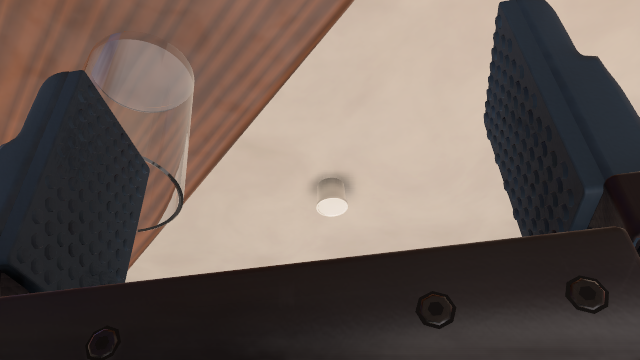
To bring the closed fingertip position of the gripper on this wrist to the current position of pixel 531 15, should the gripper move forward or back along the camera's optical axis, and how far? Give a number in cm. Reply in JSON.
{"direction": "back", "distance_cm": 2.6}

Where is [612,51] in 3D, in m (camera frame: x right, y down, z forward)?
(0.761, -0.334, 1.325)

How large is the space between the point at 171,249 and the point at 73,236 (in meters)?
1.966

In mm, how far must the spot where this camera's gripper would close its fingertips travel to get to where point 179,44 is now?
216

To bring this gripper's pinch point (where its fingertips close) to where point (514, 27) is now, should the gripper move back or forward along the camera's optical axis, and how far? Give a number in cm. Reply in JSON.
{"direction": "back", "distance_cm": 2.6}

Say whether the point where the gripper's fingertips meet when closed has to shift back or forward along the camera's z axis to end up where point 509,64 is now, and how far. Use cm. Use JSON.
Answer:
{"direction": "back", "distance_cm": 2.4}

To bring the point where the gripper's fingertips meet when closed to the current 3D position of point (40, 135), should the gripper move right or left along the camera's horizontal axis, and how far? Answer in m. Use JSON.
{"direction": "left", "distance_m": 0.053}

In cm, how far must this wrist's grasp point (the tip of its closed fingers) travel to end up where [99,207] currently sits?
5.5

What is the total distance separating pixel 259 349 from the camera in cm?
6.3

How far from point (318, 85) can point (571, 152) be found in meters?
1.315

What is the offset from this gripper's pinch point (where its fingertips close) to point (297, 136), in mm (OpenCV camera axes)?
(-62, -109, 1393)

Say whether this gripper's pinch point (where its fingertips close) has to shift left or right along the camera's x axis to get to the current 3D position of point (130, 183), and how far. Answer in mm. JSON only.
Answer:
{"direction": "left", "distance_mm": 45}

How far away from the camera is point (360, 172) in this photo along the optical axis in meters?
1.667

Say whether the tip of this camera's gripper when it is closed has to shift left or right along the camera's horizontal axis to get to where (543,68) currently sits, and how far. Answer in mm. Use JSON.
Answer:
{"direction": "right", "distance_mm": 47}

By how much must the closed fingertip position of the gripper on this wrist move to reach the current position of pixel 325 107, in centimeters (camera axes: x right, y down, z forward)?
(2.1, -18.3, 130.7)

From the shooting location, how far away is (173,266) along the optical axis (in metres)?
2.086

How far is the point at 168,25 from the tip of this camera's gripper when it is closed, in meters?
0.211

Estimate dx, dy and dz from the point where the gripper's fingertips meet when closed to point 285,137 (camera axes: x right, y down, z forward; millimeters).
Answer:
(-98, -106, 1394)

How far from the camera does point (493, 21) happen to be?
4.066ft

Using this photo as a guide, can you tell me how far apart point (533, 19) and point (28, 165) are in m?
0.105
